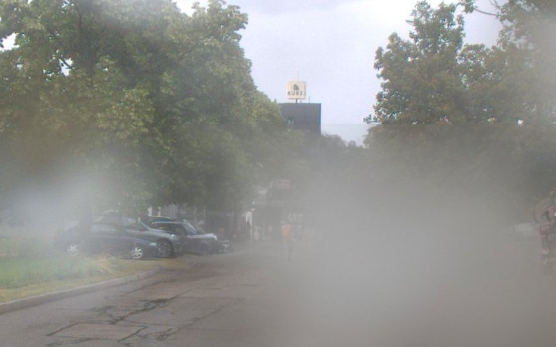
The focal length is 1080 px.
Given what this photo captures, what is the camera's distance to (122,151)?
98.7 ft

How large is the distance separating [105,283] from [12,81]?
10.9 meters

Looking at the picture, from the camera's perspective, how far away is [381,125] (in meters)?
32.9

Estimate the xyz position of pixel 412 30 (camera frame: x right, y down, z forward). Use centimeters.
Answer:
(427, -434, 3531)

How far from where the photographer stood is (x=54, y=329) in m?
14.2

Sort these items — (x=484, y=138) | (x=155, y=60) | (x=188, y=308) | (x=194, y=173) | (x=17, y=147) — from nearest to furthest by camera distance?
(x=188, y=308)
(x=17, y=147)
(x=484, y=138)
(x=155, y=60)
(x=194, y=173)

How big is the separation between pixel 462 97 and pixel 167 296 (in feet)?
44.7

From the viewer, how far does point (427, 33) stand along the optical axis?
114ft

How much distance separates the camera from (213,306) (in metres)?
18.5

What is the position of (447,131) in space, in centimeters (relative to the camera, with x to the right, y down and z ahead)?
(480, -113, 3130)

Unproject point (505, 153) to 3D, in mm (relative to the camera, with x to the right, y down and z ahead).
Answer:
(6617, -540, 32284)

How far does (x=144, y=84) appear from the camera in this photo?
104ft

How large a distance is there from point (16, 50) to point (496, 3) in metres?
22.1

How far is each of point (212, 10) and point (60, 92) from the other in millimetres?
4984

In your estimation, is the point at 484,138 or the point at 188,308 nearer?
the point at 188,308

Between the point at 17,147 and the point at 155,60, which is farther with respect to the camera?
the point at 155,60

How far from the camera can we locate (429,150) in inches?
1292

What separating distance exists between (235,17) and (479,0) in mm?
21937

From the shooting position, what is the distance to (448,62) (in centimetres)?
3300

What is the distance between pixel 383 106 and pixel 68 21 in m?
9.73

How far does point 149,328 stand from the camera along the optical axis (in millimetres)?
15032

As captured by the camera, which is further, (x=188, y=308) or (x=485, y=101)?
(x=485, y=101)

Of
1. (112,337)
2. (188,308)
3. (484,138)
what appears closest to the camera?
(112,337)
